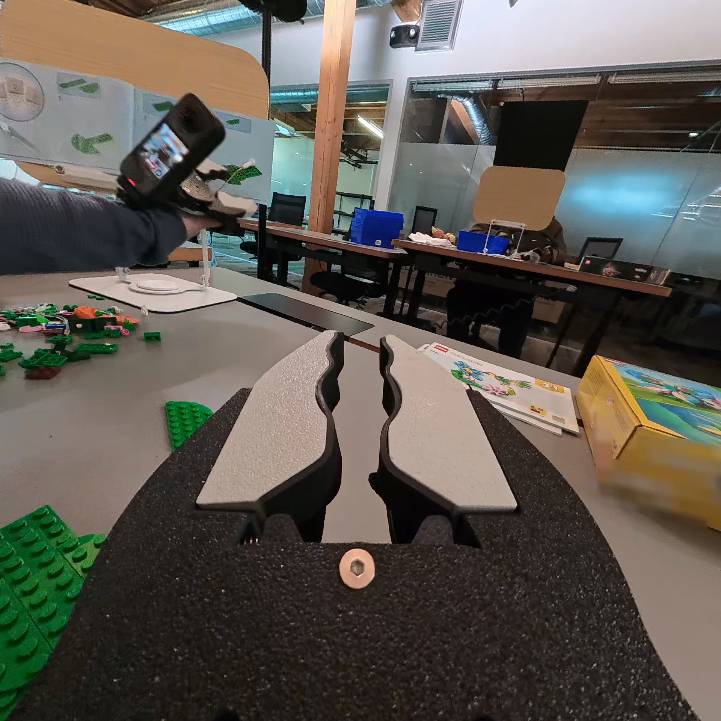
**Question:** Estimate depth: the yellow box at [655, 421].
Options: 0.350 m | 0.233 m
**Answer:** 0.233 m

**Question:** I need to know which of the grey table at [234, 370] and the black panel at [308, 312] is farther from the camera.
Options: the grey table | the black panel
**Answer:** the black panel

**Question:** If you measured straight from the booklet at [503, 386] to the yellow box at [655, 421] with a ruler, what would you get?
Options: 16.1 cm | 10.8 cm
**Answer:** 16.1 cm

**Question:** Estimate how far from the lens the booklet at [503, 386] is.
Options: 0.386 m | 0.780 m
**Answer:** 0.386 m

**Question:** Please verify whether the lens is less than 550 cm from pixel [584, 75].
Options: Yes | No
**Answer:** Yes

